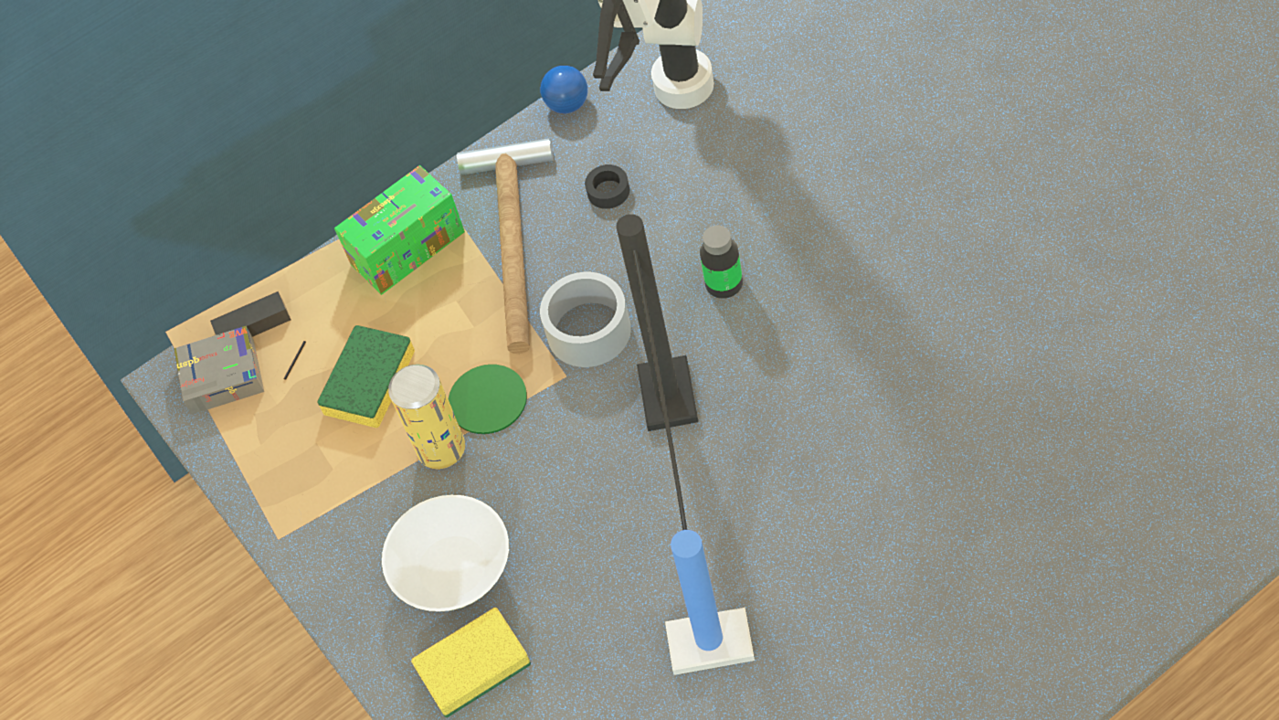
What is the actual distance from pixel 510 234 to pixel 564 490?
1.077 ft

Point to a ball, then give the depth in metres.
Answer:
[564, 90], 2.198 metres

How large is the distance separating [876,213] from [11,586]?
1501 mm

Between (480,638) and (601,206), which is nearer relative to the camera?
(480,638)

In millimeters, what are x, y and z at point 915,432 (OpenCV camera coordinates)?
(287, 76, 1946)

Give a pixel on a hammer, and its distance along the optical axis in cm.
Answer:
(510,225), 213.0 cm

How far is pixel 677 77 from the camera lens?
7.195 feet

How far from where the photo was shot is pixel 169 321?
2.644m

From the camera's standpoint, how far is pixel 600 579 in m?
1.902

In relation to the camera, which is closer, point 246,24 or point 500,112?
point 246,24

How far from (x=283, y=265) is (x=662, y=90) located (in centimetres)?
77.2

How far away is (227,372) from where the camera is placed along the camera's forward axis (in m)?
2.064

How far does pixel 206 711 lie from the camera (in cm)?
267.1

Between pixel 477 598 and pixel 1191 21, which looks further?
pixel 1191 21

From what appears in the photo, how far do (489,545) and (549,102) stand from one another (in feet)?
1.880

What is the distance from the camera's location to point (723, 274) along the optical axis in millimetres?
2030

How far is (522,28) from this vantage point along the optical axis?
2712 mm

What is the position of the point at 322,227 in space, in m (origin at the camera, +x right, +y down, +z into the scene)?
(-0.461, -0.192, 2.719)

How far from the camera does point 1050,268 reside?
2034 millimetres
